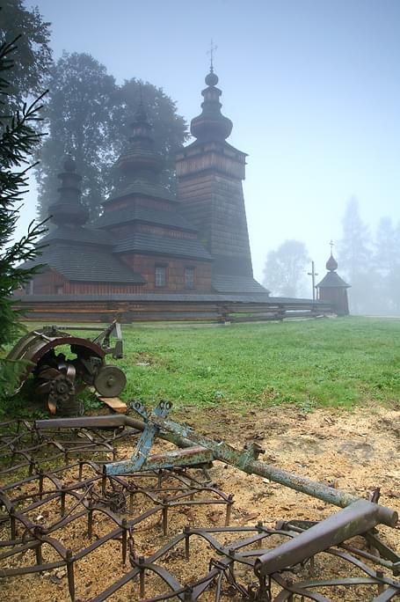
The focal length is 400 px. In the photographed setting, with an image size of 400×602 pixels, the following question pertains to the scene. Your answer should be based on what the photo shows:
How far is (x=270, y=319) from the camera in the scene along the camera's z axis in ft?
78.9

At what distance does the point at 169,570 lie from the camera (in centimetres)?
236

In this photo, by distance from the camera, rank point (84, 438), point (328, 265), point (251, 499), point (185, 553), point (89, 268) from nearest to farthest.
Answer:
point (185, 553)
point (251, 499)
point (84, 438)
point (89, 268)
point (328, 265)

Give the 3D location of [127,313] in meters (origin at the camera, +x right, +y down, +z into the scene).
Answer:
(-3.23, 0.56, 17.89)

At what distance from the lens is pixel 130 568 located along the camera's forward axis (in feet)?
7.80

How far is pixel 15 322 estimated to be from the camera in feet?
11.2

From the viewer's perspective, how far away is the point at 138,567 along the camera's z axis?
6.33 ft

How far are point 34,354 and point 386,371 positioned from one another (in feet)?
21.8

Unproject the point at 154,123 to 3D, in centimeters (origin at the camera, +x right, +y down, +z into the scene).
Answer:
(-486, -1884, 4303)

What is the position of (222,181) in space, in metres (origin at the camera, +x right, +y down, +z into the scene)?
(1.87, -9.72, 33.03)

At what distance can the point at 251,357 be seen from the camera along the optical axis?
32.2 feet

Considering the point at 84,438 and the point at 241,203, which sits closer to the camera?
the point at 84,438

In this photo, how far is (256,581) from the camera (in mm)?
2252

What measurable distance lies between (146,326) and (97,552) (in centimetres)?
1564

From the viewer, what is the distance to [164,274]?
1110 inches

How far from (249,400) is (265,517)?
132 inches

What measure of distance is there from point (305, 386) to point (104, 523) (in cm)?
486

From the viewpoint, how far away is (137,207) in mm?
29234

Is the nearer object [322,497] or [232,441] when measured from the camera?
[322,497]

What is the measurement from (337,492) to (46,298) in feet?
63.5

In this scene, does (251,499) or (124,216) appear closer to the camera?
(251,499)

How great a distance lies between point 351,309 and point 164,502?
80072mm

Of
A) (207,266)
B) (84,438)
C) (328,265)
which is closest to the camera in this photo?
(84,438)
